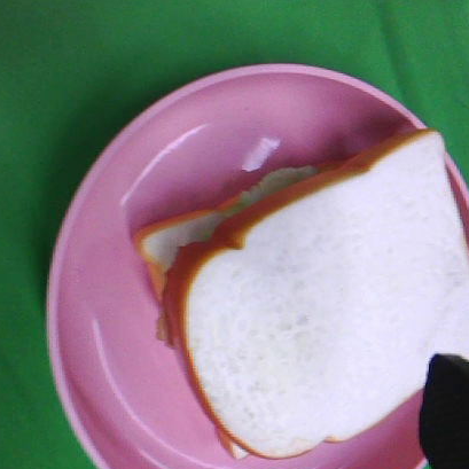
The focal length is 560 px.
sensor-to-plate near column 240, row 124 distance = 258 mm
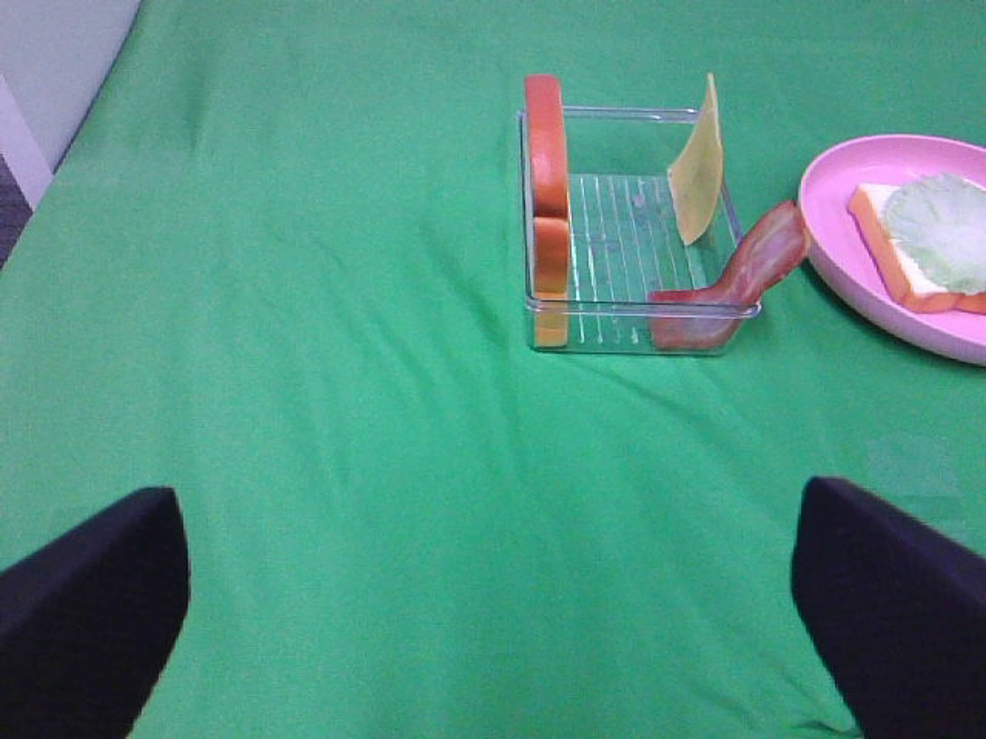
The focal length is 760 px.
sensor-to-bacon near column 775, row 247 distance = 416 mm
